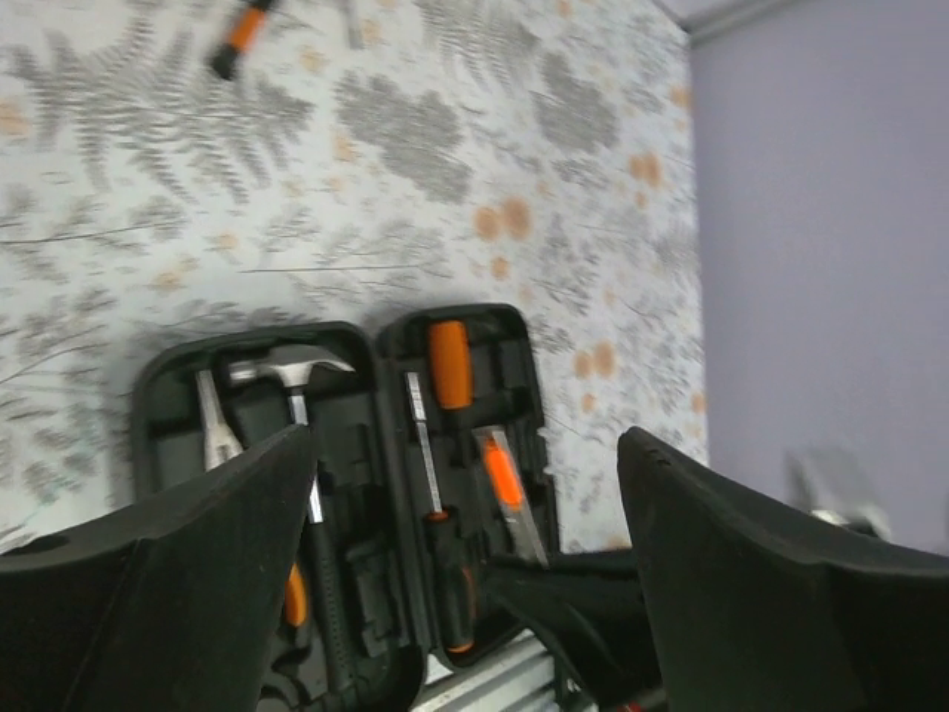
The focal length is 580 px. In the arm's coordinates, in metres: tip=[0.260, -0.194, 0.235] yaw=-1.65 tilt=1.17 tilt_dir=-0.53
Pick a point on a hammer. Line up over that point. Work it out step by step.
Hammer: pixel (291, 362)
Where the gripper would land: (182, 429)
Offset right in the picture: about 0.058 m
Offset up in the picture: about 0.038 m
Picture right, in the arm's axes = (cos(yaw), sin(yaw)) = (cos(-1.65), sin(-1.65)) = (-0.079, -0.997)
Picture up, in the arm's axes = (-sin(yaw), cos(yaw)) = (0.997, -0.079)
Move = offset right * picture right + offset up * picture up = 0.058 * (-0.079, -0.997) + 0.038 * (0.997, -0.079) = (0.033, -0.061) m
New position = tip + move = (0.260, -0.194) + (0.033, -0.061) = (0.293, -0.255) m
Length of the move = sqrt(0.033^2 + (-0.061)^2) = 0.069 m
Lined up before the move (within 0.02 m)? 0.069 >= 0.02, so no
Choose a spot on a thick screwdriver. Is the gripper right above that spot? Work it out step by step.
Thick screwdriver: pixel (455, 600)
Where the gripper would land: (182, 429)
Offset right in the picture: about 0.182 m
Offset up in the picture: about -0.117 m
Picture right, in the arm's axes = (cos(yaw), sin(yaw)) = (cos(-1.65), sin(-1.65)) = (-0.079, -0.997)
Picture up, in the arm's axes = (-sin(yaw), cos(yaw)) = (0.997, -0.079)
Move = offset right * picture right + offset up * picture up = 0.182 * (-0.079, -0.997) + (-0.117) * (0.997, -0.079) = (-0.131, -0.172) m
New position = tip + move = (0.260, -0.194) + (-0.131, -0.172) = (0.129, -0.366) m
Length of the move = sqrt((-0.131)^2 + (-0.172)^2) = 0.216 m
Lined up (within 0.02 m)? 0.216 >= 0.02, so no
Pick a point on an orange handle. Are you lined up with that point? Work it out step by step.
Orange handle: pixel (450, 355)
Where the gripper would land: (182, 429)
Offset right in the picture: about 0.176 m
Offset up in the picture: about 0.052 m
Picture right, in the arm's axes = (cos(yaw), sin(yaw)) = (cos(-1.65), sin(-1.65)) = (-0.079, -0.997)
Picture up, in the arm's axes = (-sin(yaw), cos(yaw)) = (0.997, -0.079)
Move = offset right * picture right + offset up * picture up = 0.176 * (-0.079, -0.997) + 0.052 * (0.997, -0.079) = (0.038, -0.180) m
New position = tip + move = (0.260, -0.194) + (0.038, -0.180) = (0.298, -0.374) m
Length of the move = sqrt(0.038^2 + (-0.180)^2) = 0.184 m
Lined up (within 0.02 m)? 0.184 >= 0.02, so no
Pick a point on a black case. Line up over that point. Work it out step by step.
Black case: pixel (374, 488)
Where the gripper would land: (182, 429)
Offset right in the picture: about 0.120 m
Offset up in the picture: about -0.038 m
Picture right, in the arm's axes = (cos(yaw), sin(yaw)) = (cos(-1.65), sin(-1.65)) = (-0.079, -0.997)
Picture up, in the arm's axes = (-sin(yaw), cos(yaw)) = (0.997, -0.079)
Move = offset right * picture right + offset up * picture up = 0.120 * (-0.079, -0.997) + (-0.038) * (0.997, -0.079) = (-0.047, -0.117) m
New position = tip + move = (0.260, -0.194) + (-0.047, -0.117) = (0.213, -0.311) m
Length of the move = sqrt((-0.047)^2 + (-0.117)^2) = 0.126 m
Lined up before the move (within 0.02 m)? 0.126 >= 0.02, so no
